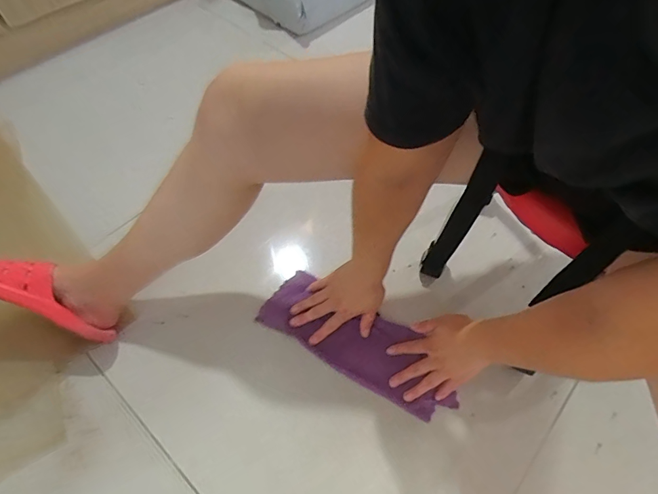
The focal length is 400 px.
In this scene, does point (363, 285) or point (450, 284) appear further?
point (450, 284)

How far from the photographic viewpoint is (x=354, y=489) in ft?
1.87

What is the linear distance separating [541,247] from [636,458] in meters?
0.38

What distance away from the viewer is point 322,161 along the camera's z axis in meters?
0.48

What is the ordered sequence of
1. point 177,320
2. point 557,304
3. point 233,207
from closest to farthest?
point 557,304, point 233,207, point 177,320

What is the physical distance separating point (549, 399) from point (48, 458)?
30.48 inches

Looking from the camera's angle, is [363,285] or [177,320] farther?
[177,320]

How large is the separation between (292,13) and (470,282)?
87.5 centimetres

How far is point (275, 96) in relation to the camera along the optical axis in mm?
434

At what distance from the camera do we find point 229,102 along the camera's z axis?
43.4cm

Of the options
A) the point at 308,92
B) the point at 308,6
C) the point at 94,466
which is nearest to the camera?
the point at 308,92

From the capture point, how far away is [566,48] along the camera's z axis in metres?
0.21

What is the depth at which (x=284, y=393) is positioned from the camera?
63.3 centimetres

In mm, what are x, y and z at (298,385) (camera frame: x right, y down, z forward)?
(-50, 223, 642)

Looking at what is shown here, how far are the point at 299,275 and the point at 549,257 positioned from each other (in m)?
0.49

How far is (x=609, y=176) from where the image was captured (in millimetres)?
260

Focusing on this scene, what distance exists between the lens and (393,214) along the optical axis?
439 mm

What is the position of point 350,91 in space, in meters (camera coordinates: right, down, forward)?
(0.025, -0.177, 0.454)

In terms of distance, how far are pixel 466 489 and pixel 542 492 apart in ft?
0.37

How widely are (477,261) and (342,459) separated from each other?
43.8cm

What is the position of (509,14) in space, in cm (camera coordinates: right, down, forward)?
(9.7, -12.5, 21.3)

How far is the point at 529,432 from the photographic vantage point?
62.1 cm

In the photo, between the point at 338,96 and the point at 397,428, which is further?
the point at 397,428
